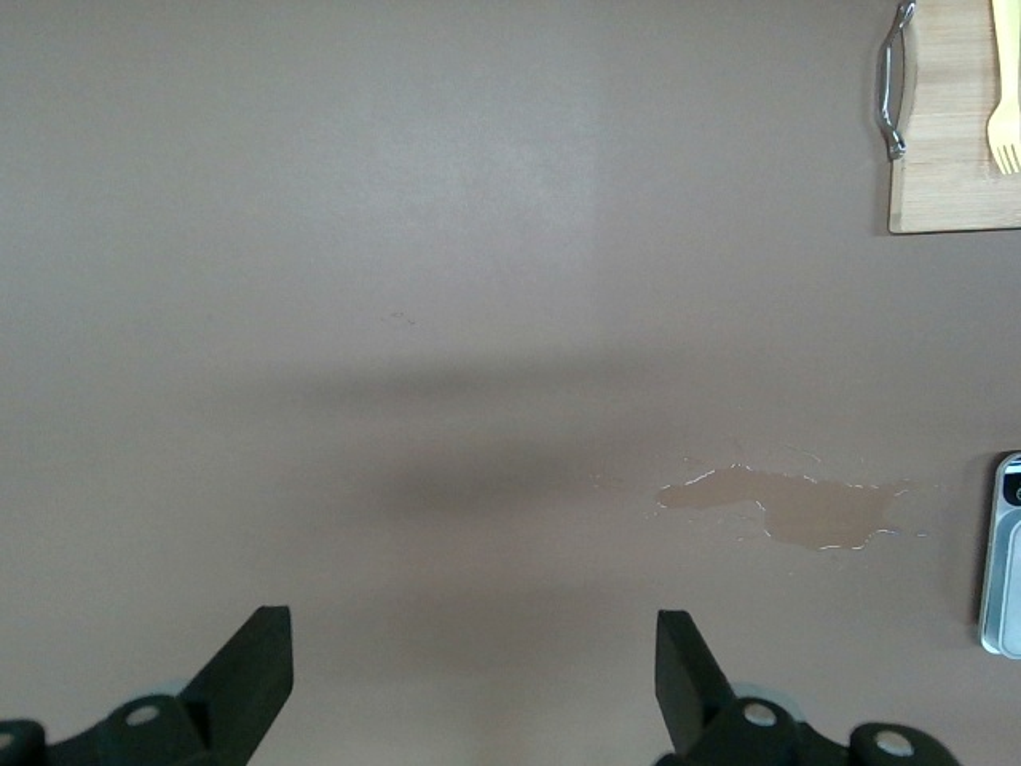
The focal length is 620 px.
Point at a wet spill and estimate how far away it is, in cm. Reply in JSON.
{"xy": [814, 514], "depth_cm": 56.8}
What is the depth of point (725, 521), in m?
0.563
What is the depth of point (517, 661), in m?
0.578
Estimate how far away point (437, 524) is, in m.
0.545
